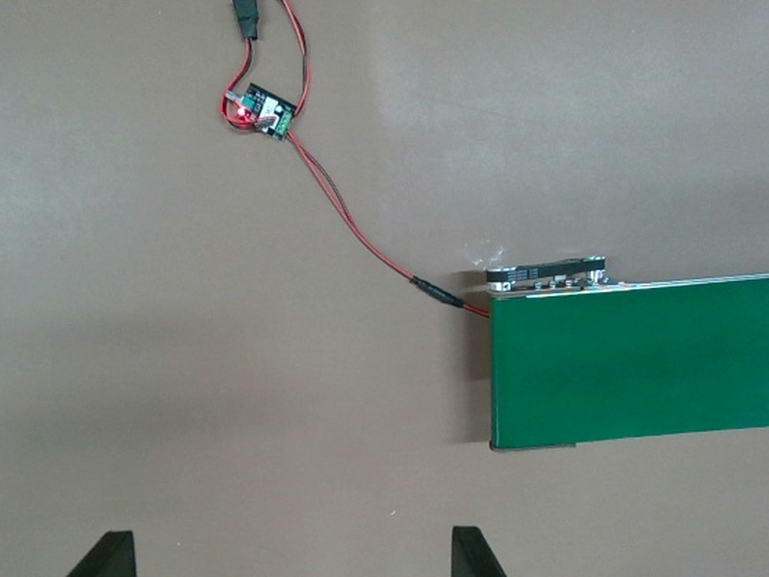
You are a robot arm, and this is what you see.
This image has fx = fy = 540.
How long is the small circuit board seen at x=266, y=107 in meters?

approximately 0.051 m

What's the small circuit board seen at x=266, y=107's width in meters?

approximately 0.033 m

